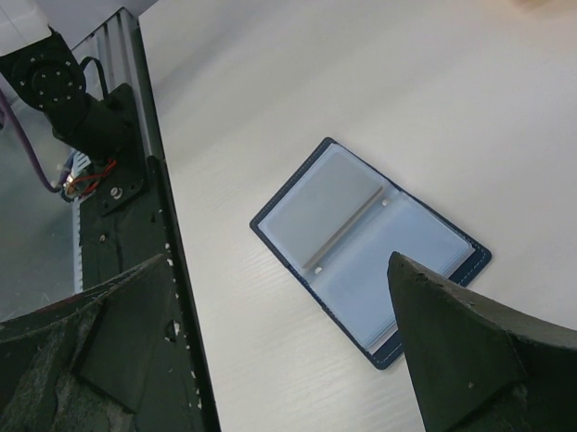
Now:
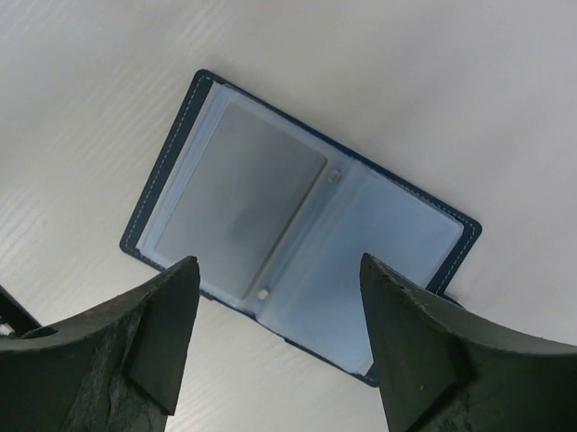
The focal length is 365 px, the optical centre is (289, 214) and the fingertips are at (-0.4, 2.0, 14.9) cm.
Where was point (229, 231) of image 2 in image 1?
[312, 224]
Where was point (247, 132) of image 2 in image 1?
[340, 167]
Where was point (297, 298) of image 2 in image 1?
[337, 278]
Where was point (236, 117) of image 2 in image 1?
[337, 159]
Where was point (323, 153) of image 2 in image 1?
[380, 184]
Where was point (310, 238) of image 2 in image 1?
[358, 237]
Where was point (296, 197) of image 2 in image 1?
[357, 208]
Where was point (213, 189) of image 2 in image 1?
[312, 197]
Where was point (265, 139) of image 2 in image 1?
[349, 173]
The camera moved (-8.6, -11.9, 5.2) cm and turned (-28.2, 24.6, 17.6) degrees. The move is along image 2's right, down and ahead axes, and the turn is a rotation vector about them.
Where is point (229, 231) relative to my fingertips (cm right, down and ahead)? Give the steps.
Same point in image 1: (312, 224)
Lens distortion: small
Without the rotation = (312, 224) rotated by (28.2, -24.6, -17.6) degrees = (111, 43)
Shift in y = 43 − 231 = -188 px
Pixels from centre = 43 − 214 = -171 px
Depth = (focal length × move down − pixels from centre × move ahead) ÷ shift = (365 × (-11.9) − (-171) × 5.2) ÷ (-188) = (-4343.5 − (-889.2)) ÷ (-188) = -3454.3 ÷ (-188) = 18.4 cm
Right of the camera = (x − centre x) × depth ÷ focal length = (229 − 289) × 18.4 ÷ 365 = -3.0 cm
Down from the camera = (y − centre y) × depth ÷ focal length = (231 − 214) × 18.4 ÷ 365 = 0.9 cm
Offset = (right, down, depth) − fingertips = (-3.0, 0.9, 18.4) − (-0.4, 2.0, 14.9) = (-2.6, -1.1, 3.5) cm
Between the fingers? no
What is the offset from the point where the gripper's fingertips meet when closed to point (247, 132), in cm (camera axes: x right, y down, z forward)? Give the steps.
Same point in image 1: (340, 167)
Lens distortion: small
Without the rotation = (340, 167) rotated by (28.2, -24.6, -17.6) degrees = (116, -45)
Shift in y = -45 − 132 = -177 px
Pixels from centre = -45 − 214 = -259 px
Depth = (focal length × move down − pixels from centre × move ahead) ÷ shift = (365 × (-11.9) − (-259) × 5.2) ÷ (-177) = (-4343.5 − (-1346.8)) ÷ (-177) = -2996.7 ÷ (-177) = 16.9 cm
Right of the camera = (x − centre x) × depth ÷ focal length = (247 − 289) × 16.9 ÷ 365 = -1.9 cm
Down from the camera = (y − centre y) × depth ÷ focal length = (132 − 214) × 16.9 ÷ 365 = -3.8 cm
Offset = (right, down, depth) − fingertips = (-1.9, -3.8, 16.9) − (-0.4, 2.0, 14.9) = (-1.5, -5.8, 2.0) cm
Between the fingers? no
